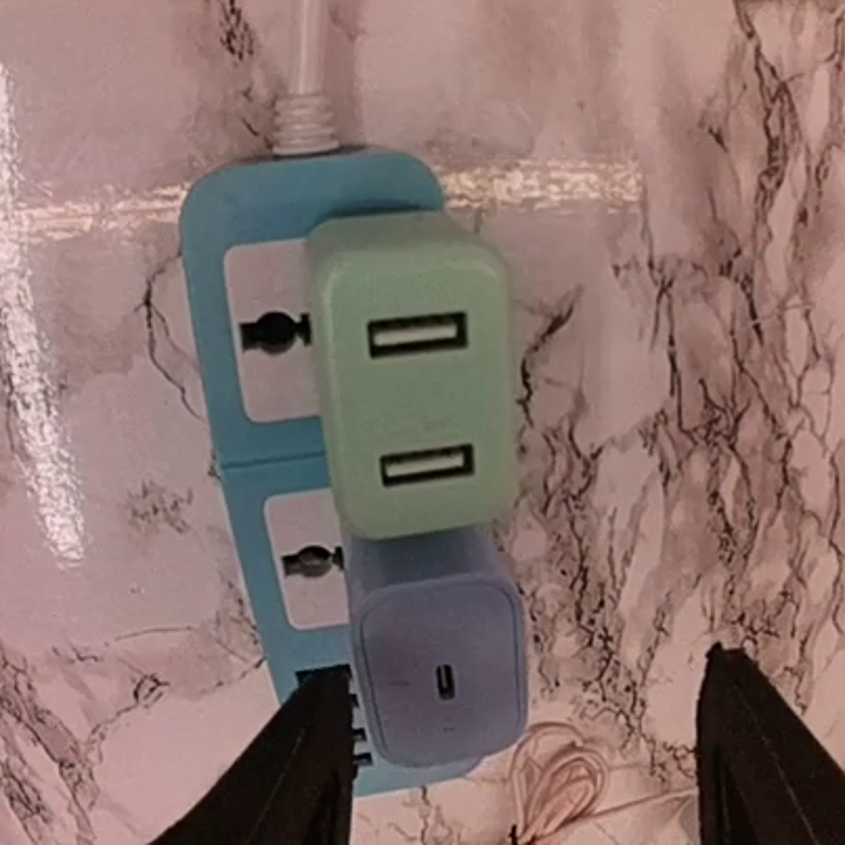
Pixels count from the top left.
> Tracing a straight line with your finger from the teal power strip toward the blue-grey plug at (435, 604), do you move right or left?
Right
> Counting objects from the left edge of the photo, would the teal power strip be counted before the green USB charger?
Yes
> Cropping away the upper part of the picture bit by bit, which of the blue-grey plug or the teal power strip is the last to remain?
The blue-grey plug
